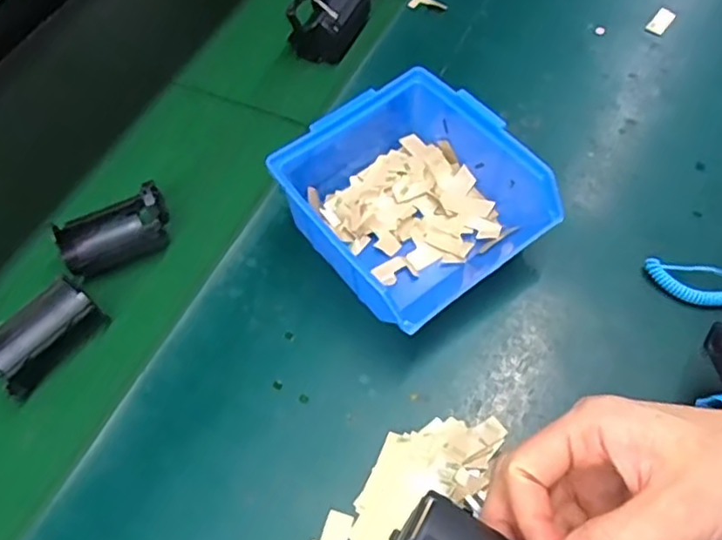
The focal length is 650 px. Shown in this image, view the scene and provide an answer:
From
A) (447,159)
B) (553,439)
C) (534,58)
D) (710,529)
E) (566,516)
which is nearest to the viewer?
(710,529)

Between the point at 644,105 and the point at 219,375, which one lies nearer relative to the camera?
the point at 219,375

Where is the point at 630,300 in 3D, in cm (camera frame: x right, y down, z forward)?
(16.5, 1.8, 39.8)

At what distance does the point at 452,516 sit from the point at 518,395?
0.121m

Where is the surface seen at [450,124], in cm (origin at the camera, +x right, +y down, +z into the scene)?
(5.7, -9.4, 41.7)

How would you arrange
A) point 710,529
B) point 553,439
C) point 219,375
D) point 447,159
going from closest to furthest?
point 710,529 < point 553,439 < point 219,375 < point 447,159

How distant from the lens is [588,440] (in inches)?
10.47

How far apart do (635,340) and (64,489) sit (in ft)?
1.092

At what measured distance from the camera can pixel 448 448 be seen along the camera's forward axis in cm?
35.0

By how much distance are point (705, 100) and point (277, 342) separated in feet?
1.157

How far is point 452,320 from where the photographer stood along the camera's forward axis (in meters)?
0.399

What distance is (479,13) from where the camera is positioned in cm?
53.2

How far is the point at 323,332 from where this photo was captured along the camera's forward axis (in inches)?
15.59

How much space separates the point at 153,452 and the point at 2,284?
181mm

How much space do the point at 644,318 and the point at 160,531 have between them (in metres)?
0.300

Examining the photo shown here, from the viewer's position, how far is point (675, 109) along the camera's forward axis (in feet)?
1.531

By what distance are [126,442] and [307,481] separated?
0.341 ft

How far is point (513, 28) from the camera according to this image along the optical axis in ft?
1.714

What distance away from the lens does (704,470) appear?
9.45 inches

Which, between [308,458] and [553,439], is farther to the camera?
[308,458]

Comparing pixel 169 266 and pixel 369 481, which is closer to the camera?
pixel 369 481

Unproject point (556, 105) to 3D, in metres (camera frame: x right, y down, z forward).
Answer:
(0.144, -0.121, 0.475)

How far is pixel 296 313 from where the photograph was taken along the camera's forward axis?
0.403 meters
